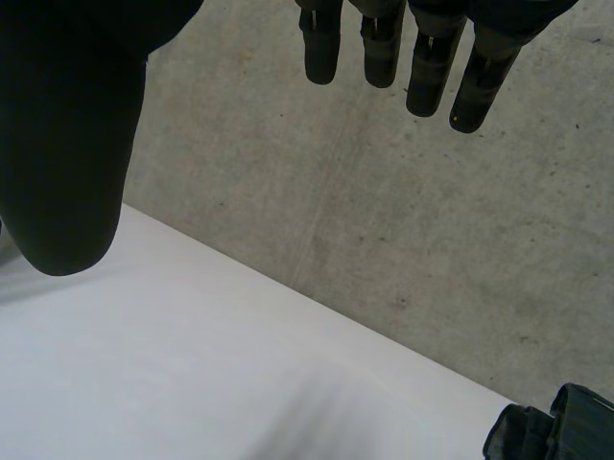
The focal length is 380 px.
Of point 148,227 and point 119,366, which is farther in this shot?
point 148,227

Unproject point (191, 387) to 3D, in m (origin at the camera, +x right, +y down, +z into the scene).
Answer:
(-0.121, 0.174, 0.406)

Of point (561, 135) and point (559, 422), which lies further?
point (561, 135)

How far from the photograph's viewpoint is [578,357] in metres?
0.592

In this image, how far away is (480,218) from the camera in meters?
0.627

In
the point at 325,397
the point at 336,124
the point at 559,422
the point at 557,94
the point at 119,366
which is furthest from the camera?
the point at 336,124

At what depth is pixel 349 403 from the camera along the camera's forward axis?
472 mm

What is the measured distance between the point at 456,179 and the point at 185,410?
52.7cm

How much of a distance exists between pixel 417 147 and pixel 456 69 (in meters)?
0.137

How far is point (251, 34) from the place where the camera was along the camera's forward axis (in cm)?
75.1

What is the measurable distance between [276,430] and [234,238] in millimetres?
478

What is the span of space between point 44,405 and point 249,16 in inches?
28.54

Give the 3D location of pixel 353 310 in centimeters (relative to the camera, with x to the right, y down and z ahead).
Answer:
(9.6, 16.2, 72.7)

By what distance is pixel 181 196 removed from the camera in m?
0.855

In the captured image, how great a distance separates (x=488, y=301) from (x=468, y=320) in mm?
48

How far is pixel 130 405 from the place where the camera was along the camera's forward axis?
356 mm

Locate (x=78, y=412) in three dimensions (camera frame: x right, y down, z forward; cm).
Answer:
(-19.9, 16.4, 33.0)

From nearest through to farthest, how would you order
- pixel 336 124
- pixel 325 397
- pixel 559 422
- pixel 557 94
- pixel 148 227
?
pixel 559 422, pixel 325 397, pixel 557 94, pixel 336 124, pixel 148 227

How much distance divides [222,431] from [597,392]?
0.587 m

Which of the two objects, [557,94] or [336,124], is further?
[336,124]

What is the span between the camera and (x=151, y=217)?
0.893m

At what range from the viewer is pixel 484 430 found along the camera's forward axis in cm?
52.0

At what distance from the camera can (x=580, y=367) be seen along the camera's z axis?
0.592 metres
